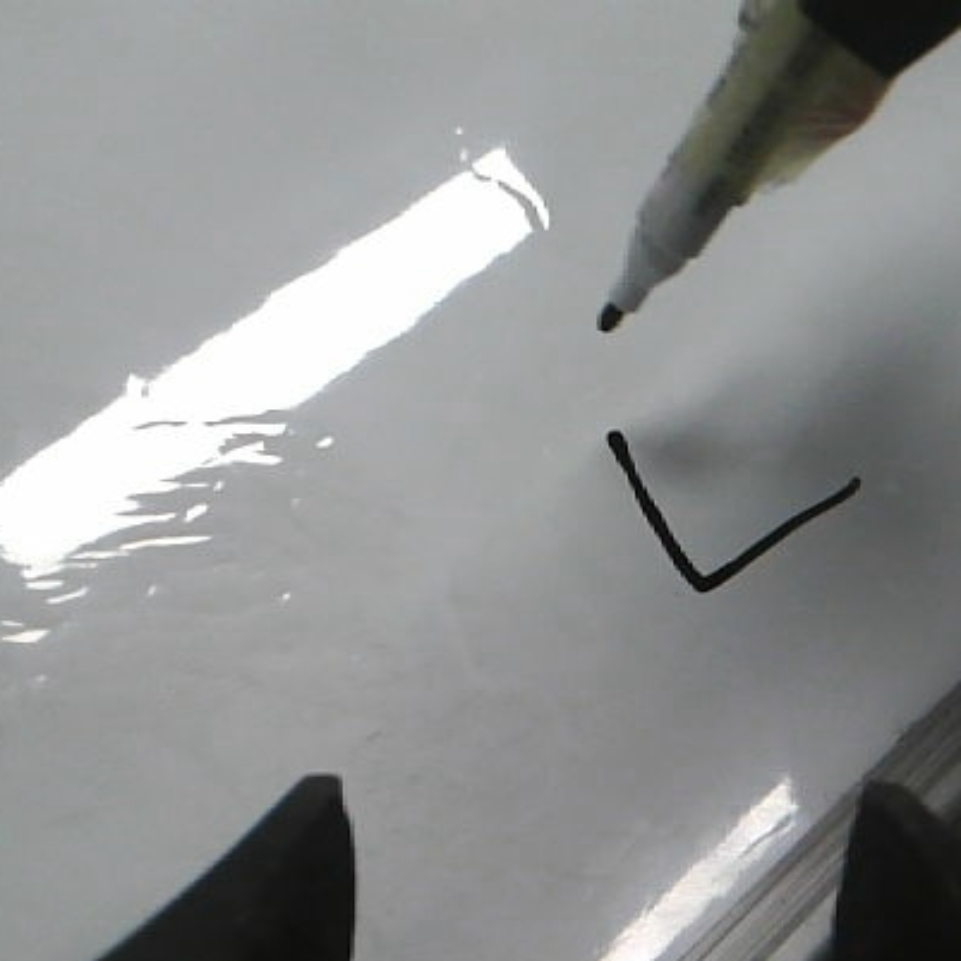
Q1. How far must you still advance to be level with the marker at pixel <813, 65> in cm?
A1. 11.1 centimeters

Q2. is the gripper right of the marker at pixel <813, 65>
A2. No

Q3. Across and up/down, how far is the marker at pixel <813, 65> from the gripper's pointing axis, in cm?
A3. 3.7 centimeters right, then 7.4 centimeters up

